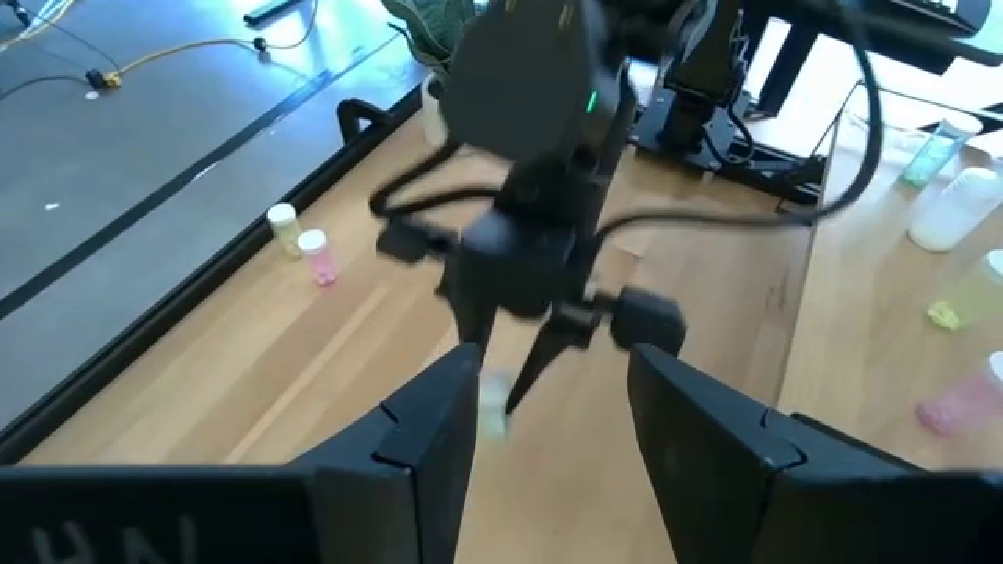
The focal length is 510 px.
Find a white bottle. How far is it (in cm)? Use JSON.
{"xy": [948, 216], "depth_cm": 38.8}
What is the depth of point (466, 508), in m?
0.414
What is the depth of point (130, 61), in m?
2.427
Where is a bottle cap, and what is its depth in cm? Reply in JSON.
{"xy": [311, 242], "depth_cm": 50.2}
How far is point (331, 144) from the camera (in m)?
2.097
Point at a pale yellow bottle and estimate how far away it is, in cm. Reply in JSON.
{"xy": [969, 303], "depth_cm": 34.1}
